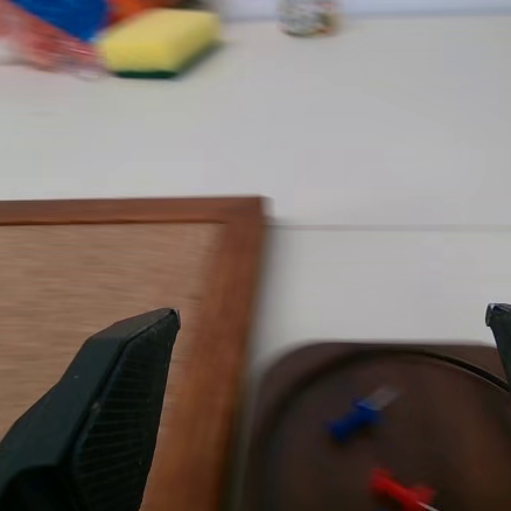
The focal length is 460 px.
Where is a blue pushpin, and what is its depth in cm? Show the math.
Position in the image: (365, 414)
Opposite edges: (330, 431), (397, 394)
Size in pixels = √((397 − 330)² + (431 − 394)²) = 77 px
True size ≈ 2.4 cm
Depth = focal length × true size ÷ size in pixels = 460 × 2.4 ÷ 77 = 14.3 cm
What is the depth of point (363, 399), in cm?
13.7
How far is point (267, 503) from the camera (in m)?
0.12
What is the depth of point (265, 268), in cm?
19.1
